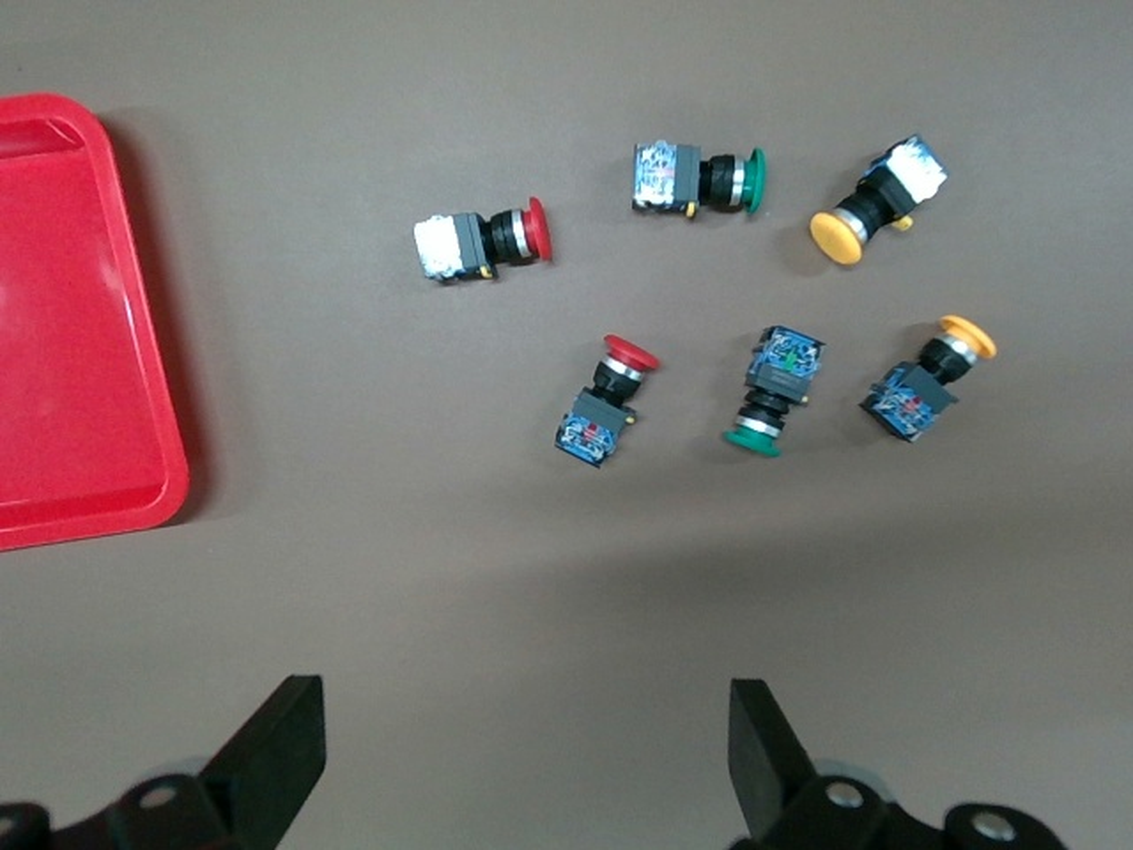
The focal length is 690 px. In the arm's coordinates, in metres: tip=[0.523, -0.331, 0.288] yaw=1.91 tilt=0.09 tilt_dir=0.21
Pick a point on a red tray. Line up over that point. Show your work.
Red tray: pixel (92, 455)
Going straight down, the gripper lands at: (561, 449)
Error right in the image ≈ -0.313 m
Error up in the image ≈ 0.003 m
Image right, in the arm's axes = (cos(yaw), sin(yaw)) = (cos(1.91), sin(1.91)) = (-0.333, 0.943)
Image up, in the arm's axes = (-sin(yaw), cos(yaw)) = (-0.943, -0.333)
Move = error right × image right + error up × image up = -0.313 × (-0.333, 0.943) + 0.003 × (-0.943, -0.333) = (0.101, -0.296) m
Target = tip + move = (0.523, -0.331) + (0.101, -0.296) = (0.624, -0.627) m
Length of the move = √(0.101² + (-0.296)²) = 0.313 m
Lined up already (within 0.02 m)? 0.313 ≥ 0.02, so no
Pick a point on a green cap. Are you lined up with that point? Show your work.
Green cap: pixel (746, 438)
Going straight down, the gripper lands at: (561, 449)
Error right in the image ≈ 0.116 m
Error up in the image ≈ 0.009 m
Image right, in the arm's axes = (cos(yaw), sin(yaw)) = (cos(1.91), sin(1.91)) = (-0.333, 0.943)
Image up, in the arm's axes = (-sin(yaw), cos(yaw)) = (-0.943, -0.333)
Move = error right × image right + error up × image up = 0.116 × (-0.333, 0.943) + 0.009 × (-0.943, -0.333) = (-0.047, 0.106) m
Target = tip + move = (0.523, -0.331) + (-0.047, 0.106) = (0.476, -0.225) m
Length of the move = √((-0.047)² + 0.106²) = 0.116 m
Lined up (within 0.02 m)? 0.116 ≥ 0.02, so no
